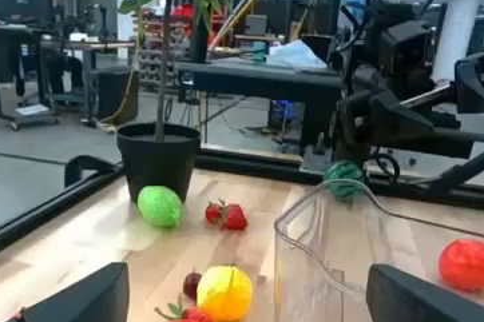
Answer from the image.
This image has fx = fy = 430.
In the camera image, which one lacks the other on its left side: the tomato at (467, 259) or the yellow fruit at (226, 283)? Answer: The yellow fruit.
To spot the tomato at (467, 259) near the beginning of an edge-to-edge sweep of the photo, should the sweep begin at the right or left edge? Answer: Right.
